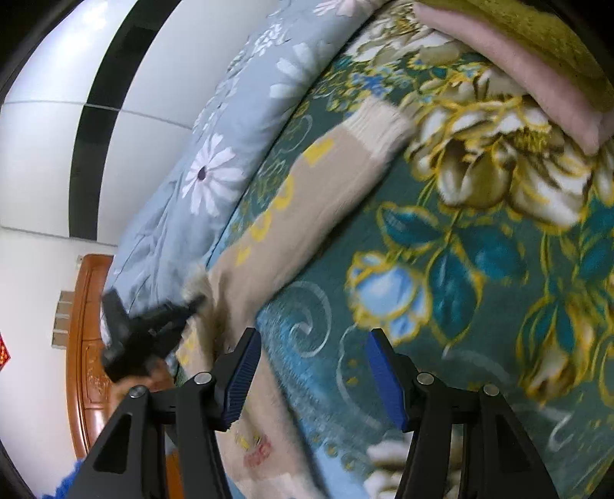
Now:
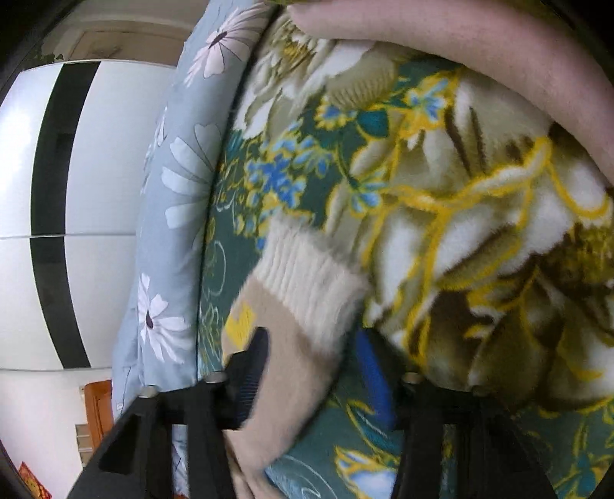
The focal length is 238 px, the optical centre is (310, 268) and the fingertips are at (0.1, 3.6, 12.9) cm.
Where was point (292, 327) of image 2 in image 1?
[359, 148]
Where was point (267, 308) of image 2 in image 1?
[345, 139]
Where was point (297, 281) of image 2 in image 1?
[374, 125]
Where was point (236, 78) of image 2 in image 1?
[357, 25]
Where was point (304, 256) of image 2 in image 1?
[384, 114]
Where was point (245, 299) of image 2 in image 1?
[329, 137]
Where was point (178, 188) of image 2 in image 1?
[291, 73]
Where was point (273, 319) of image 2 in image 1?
[347, 144]
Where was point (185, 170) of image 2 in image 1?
[301, 64]
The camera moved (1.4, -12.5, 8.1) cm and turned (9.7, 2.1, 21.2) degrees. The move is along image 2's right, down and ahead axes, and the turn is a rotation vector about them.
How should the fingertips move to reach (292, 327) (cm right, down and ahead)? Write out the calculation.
Match in image 1: (359, 148)
Lens distortion: too large to triangulate
Estimated depth ~ 14.4 cm
Right of the camera = (x - centre x) * depth / focal length = (292 - 310) * 14.4 / 238 = -1.1 cm
Down from the camera = (y - centre y) * depth / focal length = (327 - 268) * 14.4 / 238 = 3.6 cm
From the fingertips = (right, down, depth) - fingertips = (-1.1, 3.6, 14.4) - (0.1, 3.6, 12.9) = (-1.2, 0.0, 1.5) cm
If I closed now, would that point be between the fingertips? maybe
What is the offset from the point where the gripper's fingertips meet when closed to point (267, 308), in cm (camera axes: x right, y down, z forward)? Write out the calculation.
Match in image 1: (345, 139)
Lens distortion: too large to triangulate
Estimated depth ~ 16.0 cm
Right of the camera = (x - centre x) * depth / focal length = (267 - 310) * 16.0 / 238 = -2.9 cm
Down from the camera = (y - centre y) * depth / focal length = (308 - 268) * 16.0 / 238 = 2.7 cm
From the fingertips = (right, down, depth) - fingertips = (-2.9, 2.7, 16.0) - (0.1, 3.6, 12.9) = (-3.0, -0.9, 3.1) cm
If I closed now, would that point be between the fingertips? no
